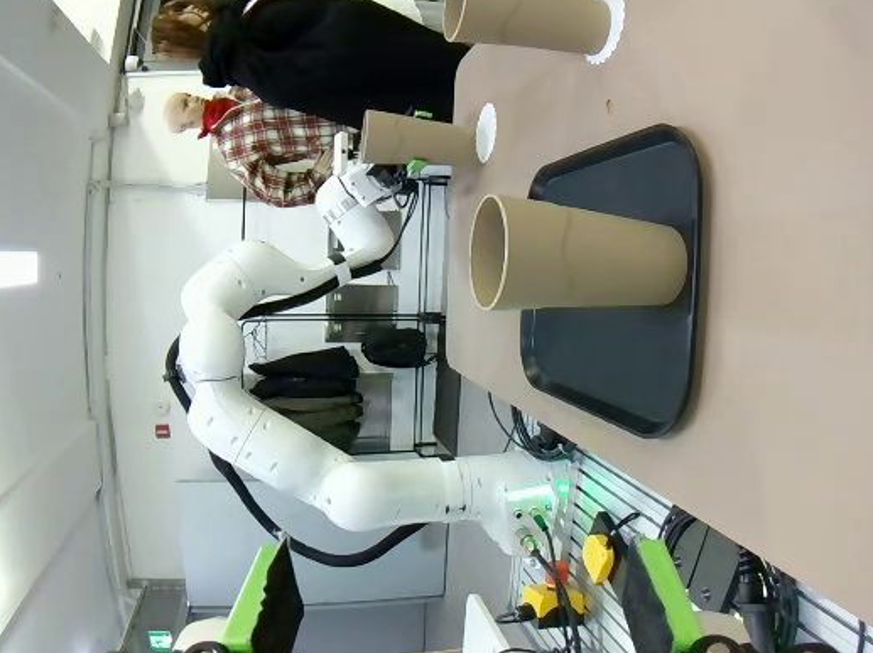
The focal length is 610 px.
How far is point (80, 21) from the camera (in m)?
3.335
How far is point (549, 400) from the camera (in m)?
0.718
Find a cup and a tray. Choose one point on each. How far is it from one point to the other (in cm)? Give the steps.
Cup: at (537, 252), depth ≈ 40.6 cm
Tray: at (617, 361), depth ≈ 56.4 cm
Offset across the image ≈ 12.1 cm
Depth offset = 56.4 - 40.6 = 15.8 cm
Straight-line distance = √(offset across the image² + depth offset²) = √(12.1² + 15.8²) = 19.9 cm
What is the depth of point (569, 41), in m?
0.542
